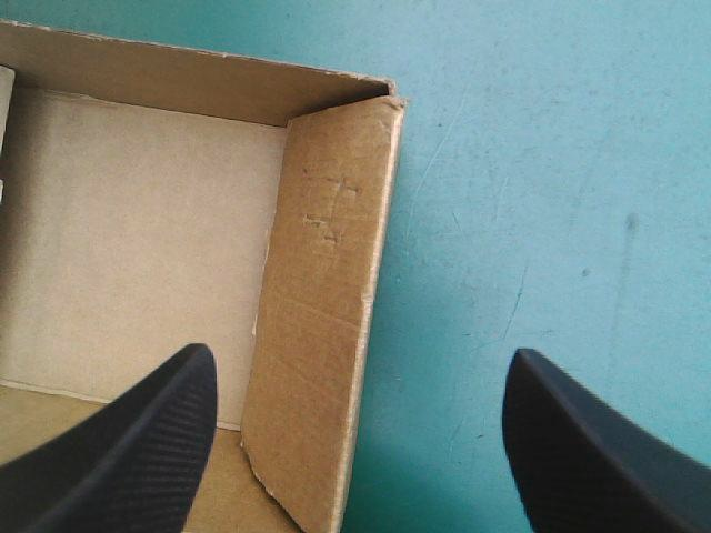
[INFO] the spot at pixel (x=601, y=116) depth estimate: 12.2 inches
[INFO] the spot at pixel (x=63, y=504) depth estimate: 2.5 inches
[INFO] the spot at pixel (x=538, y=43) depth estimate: 12.4 inches
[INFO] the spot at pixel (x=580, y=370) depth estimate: 12.0 inches
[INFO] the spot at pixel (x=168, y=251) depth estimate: 12.7 inches
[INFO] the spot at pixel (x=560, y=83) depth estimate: 12.3 inches
